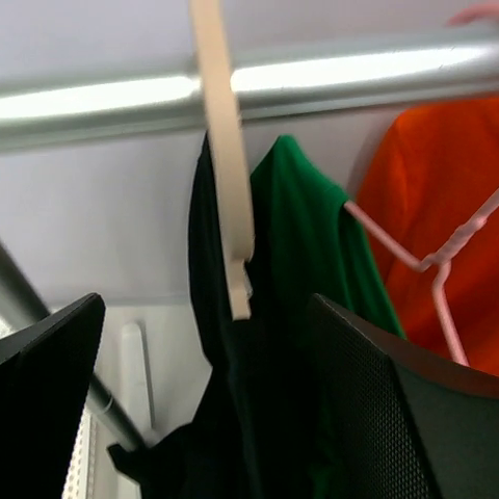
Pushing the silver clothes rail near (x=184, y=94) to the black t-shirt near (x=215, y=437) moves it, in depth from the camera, farther
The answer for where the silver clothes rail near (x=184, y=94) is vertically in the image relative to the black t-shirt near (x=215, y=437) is up.
